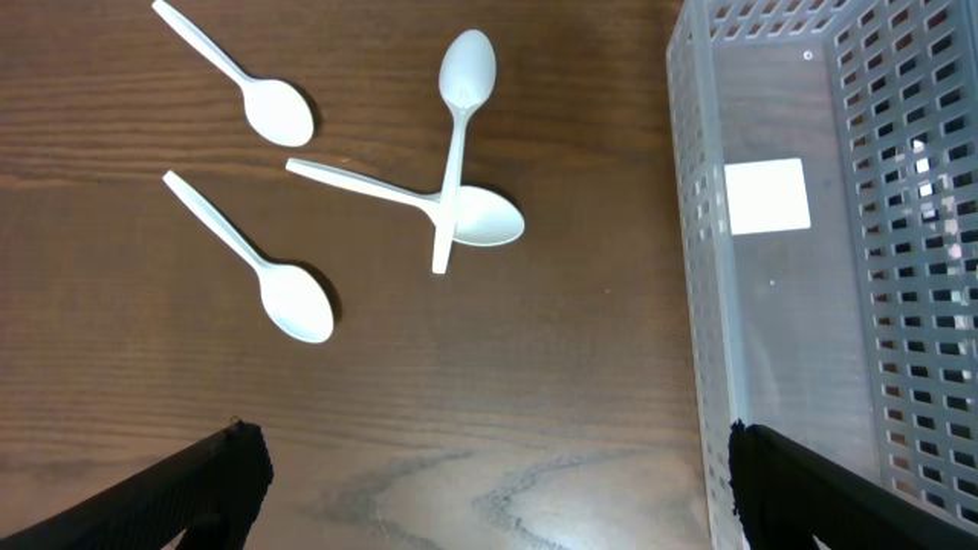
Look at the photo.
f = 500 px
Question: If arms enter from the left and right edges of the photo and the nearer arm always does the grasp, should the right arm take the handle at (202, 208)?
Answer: No.

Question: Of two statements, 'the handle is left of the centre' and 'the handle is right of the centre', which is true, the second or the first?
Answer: The first.

